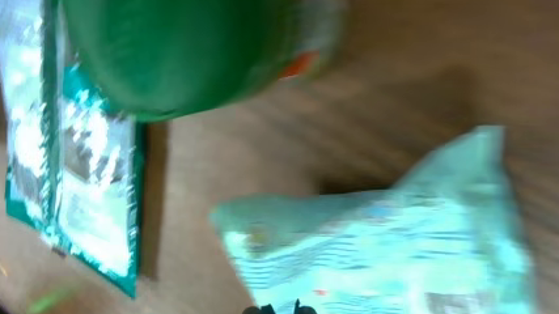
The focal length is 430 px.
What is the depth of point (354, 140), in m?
0.19
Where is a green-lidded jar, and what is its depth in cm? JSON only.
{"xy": [203, 18], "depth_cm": 11.3}
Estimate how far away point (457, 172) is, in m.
0.15
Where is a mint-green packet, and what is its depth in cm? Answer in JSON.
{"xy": [403, 257], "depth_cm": 16.1}
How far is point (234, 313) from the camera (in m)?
0.26
